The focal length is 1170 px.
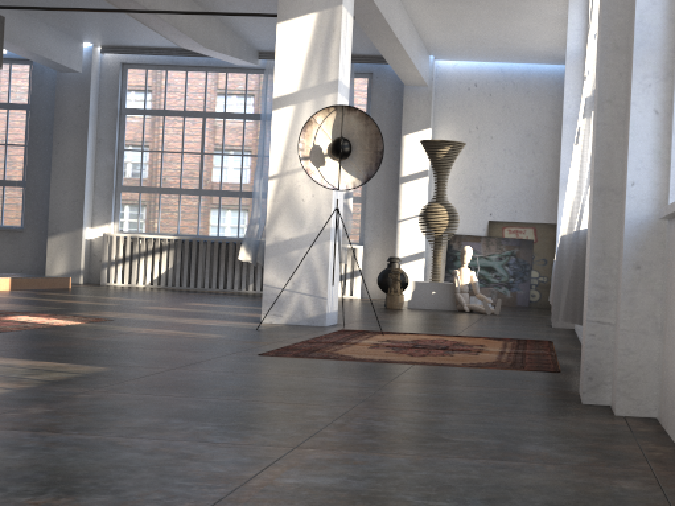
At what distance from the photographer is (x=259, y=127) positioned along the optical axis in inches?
779

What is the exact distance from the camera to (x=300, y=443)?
12.3ft

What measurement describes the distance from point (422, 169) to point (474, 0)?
464cm

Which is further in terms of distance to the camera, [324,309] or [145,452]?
[324,309]

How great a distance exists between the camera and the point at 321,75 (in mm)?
10545

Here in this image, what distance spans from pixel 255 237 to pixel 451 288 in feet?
14.8

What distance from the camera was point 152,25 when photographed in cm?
1536

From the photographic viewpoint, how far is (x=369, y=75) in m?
19.5

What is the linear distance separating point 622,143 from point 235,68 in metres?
15.2

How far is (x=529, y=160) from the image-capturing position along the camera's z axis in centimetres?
1901

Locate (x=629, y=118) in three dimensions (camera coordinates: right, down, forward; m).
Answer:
(1.23, -0.57, 4.84)

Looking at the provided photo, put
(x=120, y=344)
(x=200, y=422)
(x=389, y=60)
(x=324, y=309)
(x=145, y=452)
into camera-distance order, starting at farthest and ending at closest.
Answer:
(x=389, y=60) → (x=324, y=309) → (x=120, y=344) → (x=200, y=422) → (x=145, y=452)

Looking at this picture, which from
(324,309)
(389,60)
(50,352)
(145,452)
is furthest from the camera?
(389,60)

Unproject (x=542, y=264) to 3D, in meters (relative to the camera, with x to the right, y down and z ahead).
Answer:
(3.33, 0.19, 18.82)

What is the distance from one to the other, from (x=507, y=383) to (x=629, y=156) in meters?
1.62

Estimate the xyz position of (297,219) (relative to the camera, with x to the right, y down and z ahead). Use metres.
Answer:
(-0.35, -0.29, 10.56)

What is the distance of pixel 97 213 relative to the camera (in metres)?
20.3

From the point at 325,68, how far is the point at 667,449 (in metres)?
7.15

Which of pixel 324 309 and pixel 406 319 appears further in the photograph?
pixel 406 319

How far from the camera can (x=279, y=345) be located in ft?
26.1

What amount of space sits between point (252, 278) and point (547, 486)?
1640 cm

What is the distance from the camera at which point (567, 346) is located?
30.0 feet

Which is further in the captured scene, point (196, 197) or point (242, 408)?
point (196, 197)
